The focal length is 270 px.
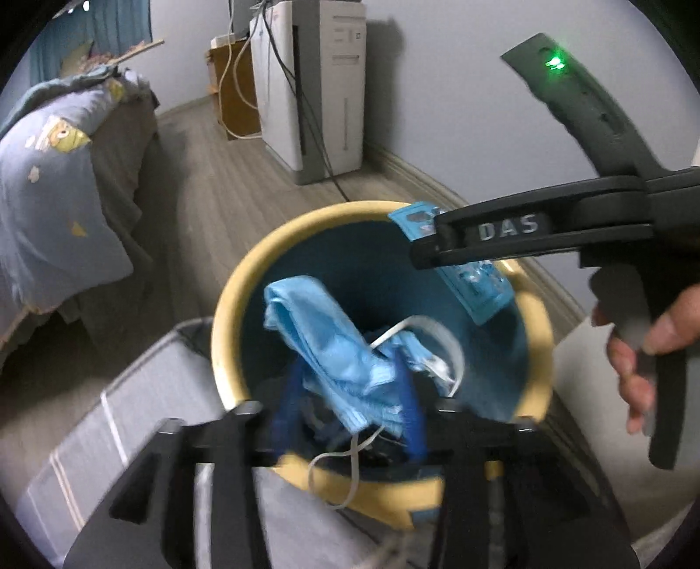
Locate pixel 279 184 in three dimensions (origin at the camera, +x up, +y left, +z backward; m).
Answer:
(0.326, 0.221, -0.777)

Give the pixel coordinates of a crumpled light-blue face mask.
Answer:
(332, 350)

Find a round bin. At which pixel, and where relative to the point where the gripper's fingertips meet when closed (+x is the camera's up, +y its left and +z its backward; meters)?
(227, 324), offset (0.010, 0.086, -0.043)

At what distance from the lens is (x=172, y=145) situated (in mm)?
1150

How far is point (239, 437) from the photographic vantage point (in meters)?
0.06

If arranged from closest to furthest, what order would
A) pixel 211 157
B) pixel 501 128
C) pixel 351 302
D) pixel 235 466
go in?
1. pixel 235 466
2. pixel 351 302
3. pixel 501 128
4. pixel 211 157

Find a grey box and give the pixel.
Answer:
[131,420]

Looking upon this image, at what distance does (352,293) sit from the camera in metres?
0.32

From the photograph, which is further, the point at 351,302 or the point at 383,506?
the point at 351,302

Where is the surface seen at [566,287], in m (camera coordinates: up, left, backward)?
(0.004, -0.455, -0.435)

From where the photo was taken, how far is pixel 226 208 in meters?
0.70

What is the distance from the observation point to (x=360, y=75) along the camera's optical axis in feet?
1.90

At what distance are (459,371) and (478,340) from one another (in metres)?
0.06

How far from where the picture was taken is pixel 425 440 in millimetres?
67

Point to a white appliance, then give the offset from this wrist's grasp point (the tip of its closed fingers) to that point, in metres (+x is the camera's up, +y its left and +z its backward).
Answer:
(306, 87), offset (0.550, 0.113, -0.410)

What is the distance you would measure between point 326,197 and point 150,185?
0.80m

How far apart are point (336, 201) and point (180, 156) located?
947 millimetres

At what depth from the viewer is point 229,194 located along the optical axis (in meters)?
0.75

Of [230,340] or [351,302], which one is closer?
[230,340]

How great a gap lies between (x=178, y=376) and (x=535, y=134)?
0.63m

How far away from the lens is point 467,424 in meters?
0.07
